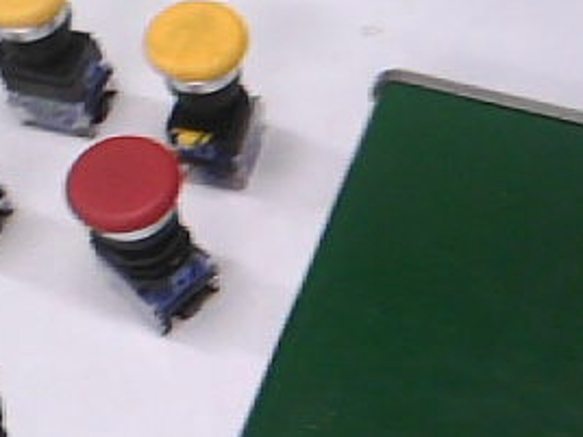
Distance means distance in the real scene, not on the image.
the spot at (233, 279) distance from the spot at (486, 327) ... 13 centimeters
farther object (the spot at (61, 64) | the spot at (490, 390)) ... the spot at (61, 64)
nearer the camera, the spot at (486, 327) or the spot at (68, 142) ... the spot at (486, 327)
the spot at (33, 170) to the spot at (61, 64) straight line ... 5 centimeters
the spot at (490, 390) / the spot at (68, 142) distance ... 23 centimeters
